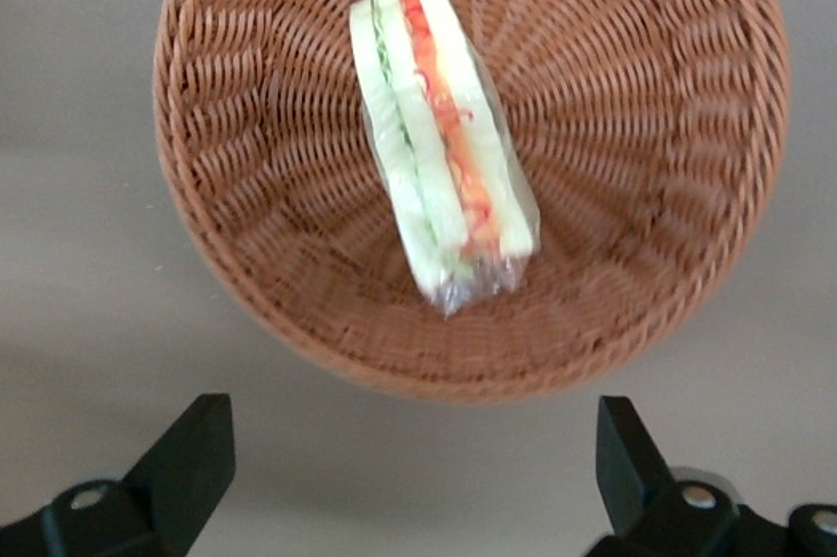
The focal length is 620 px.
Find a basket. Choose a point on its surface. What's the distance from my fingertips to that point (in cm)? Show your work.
Where the fingertips would meet: at (420, 404), depth: about 16.3 cm
Basket: at (652, 24), depth: about 31.2 cm
Ahead = object depth - fingertip depth = 31.2 - 16.3 = 14.9 cm
Right of the fingertips: about 10.6 cm
Down from the fingertips: about -14.4 cm
Straight-line distance = sqrt(ahead^2 + right^2 + down^2) = sqrt(14.9^2 + 10.6^2 + (-14.4)^2) = 23.3 cm
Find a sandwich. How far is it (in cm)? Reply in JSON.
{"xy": [438, 134], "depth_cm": 24.7}
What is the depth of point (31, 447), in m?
0.408
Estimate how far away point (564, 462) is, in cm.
41.0
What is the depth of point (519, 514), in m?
0.423
